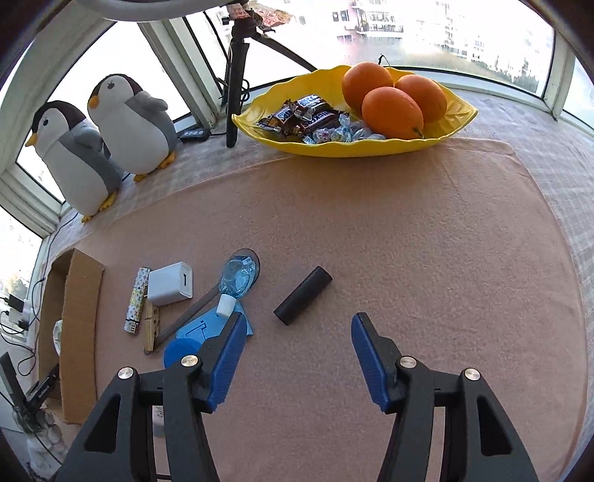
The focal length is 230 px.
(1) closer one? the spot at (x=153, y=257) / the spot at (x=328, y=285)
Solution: The spot at (x=328, y=285)
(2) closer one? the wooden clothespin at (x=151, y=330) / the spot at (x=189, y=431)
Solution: The spot at (x=189, y=431)
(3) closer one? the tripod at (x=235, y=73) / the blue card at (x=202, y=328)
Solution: The blue card
